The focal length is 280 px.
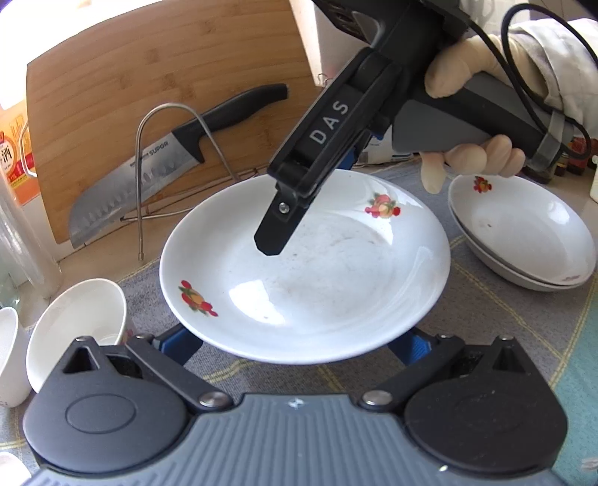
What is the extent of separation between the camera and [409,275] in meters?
0.15

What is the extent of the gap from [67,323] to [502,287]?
15.08 inches

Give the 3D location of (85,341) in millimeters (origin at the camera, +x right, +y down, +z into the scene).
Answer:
(-79, 34, 79)

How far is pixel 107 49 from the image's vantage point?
19.8cm

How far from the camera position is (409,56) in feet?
0.33

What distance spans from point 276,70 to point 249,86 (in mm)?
38

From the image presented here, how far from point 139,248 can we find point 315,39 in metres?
0.40

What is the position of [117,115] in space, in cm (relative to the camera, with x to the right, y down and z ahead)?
(-19.3, -14.7, 22.9)

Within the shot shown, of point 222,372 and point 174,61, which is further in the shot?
point 174,61

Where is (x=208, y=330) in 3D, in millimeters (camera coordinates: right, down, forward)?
(-38, 35, 116)

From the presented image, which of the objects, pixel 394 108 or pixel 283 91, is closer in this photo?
pixel 394 108

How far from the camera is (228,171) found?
0.29m

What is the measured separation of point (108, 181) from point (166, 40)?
173 millimetres

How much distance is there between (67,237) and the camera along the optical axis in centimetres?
24.3

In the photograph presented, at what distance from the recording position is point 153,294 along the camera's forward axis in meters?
0.24

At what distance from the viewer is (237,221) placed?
0.20 metres

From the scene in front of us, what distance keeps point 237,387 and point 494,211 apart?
320 millimetres

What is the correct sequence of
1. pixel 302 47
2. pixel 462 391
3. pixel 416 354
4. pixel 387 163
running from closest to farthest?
pixel 462 391 < pixel 416 354 < pixel 302 47 < pixel 387 163

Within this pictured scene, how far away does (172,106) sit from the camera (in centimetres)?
22.6

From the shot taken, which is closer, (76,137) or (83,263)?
(76,137)

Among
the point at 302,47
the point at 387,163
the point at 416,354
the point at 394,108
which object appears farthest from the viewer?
the point at 387,163

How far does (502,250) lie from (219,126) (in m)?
0.32

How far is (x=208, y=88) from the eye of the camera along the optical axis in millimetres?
255
